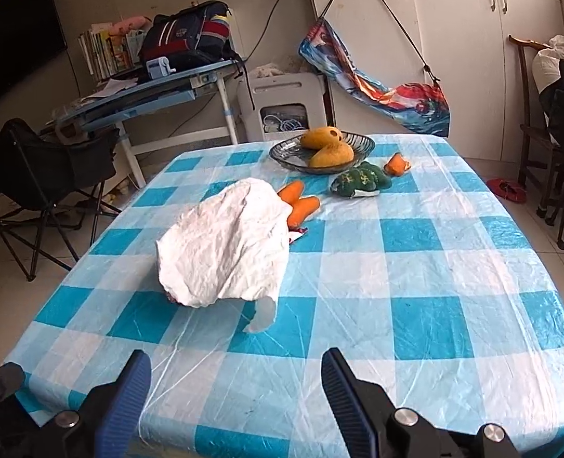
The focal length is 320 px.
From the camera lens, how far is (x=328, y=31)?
1.049 metres

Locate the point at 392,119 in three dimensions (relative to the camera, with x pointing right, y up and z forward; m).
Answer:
(0.454, 0.454, 1.197)

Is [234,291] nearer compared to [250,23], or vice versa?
[234,291]

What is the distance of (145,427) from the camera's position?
153 millimetres

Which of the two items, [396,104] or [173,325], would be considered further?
[396,104]

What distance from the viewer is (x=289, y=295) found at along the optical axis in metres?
0.239

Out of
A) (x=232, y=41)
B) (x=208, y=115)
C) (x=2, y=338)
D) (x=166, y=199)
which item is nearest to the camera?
(x=166, y=199)

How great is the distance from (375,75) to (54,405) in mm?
1337

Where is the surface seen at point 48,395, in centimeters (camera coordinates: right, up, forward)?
(-17.9, -12.5, 17.2)

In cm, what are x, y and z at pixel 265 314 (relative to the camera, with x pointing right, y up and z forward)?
(-0.9, -5.0, 18.3)

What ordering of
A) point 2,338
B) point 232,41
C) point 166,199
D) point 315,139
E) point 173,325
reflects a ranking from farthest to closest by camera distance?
point 232,41 > point 2,338 > point 315,139 > point 166,199 > point 173,325

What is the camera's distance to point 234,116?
1390 mm

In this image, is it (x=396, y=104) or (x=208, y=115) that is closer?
(x=396, y=104)

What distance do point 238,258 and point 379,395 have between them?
0.144 metres

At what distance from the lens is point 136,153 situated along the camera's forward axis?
59.94 inches

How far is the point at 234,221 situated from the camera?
10.26 inches

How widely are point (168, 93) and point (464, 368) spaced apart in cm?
123.7

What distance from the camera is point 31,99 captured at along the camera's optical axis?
61.02 inches

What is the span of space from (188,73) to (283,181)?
0.805m

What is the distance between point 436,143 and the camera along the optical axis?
46.7cm

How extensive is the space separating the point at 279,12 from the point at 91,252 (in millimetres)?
1384

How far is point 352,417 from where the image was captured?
7.7cm

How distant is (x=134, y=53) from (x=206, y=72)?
1.863ft
